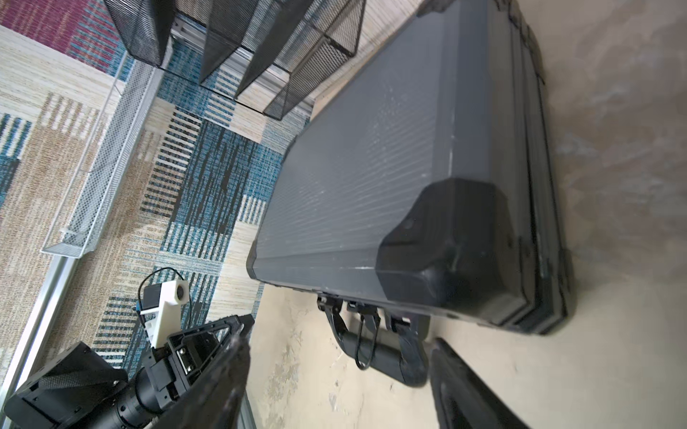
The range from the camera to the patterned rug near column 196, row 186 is 24.0 inches.
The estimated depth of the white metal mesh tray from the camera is 18.7 inches.
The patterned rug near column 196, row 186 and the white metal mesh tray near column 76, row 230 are 9.0 inches apart.
